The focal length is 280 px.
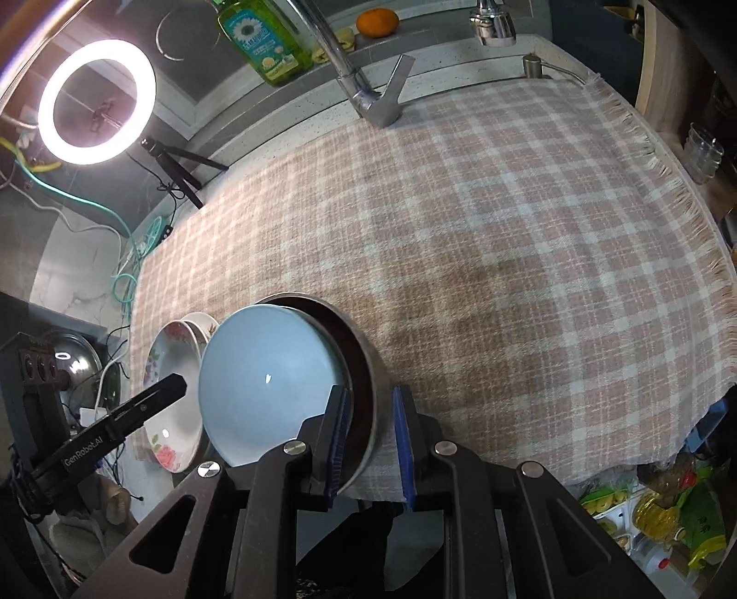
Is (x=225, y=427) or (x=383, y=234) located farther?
(x=383, y=234)

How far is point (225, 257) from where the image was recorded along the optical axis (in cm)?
34.8

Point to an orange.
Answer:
(378,20)

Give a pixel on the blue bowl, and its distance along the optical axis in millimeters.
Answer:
(267, 382), 144 millimeters

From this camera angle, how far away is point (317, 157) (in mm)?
331

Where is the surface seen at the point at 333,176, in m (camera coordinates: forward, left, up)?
(0.305, 0.043, 0.169)

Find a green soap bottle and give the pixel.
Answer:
(262, 41)

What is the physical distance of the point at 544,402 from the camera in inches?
6.86

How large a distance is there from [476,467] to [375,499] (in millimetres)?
181

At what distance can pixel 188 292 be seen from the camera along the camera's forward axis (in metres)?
0.368

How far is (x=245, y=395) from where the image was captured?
0.144m

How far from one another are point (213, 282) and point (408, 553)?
95.7 centimetres

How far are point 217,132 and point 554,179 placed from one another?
59.1 centimetres

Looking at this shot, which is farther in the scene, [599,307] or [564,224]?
[564,224]

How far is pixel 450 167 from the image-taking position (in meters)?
0.248

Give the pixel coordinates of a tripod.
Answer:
[96,101]

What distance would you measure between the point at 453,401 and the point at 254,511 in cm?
17.7

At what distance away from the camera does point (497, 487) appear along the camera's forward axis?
6.2 centimetres

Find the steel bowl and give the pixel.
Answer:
(368, 406)

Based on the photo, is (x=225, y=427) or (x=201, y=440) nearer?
(x=225, y=427)

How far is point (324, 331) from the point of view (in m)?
0.146

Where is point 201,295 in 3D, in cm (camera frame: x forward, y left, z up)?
(35.1, 23.7, 3.4)

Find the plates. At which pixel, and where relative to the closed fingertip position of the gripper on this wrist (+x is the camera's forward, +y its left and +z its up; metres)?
[179,424], offset (0.155, 0.242, -0.097)
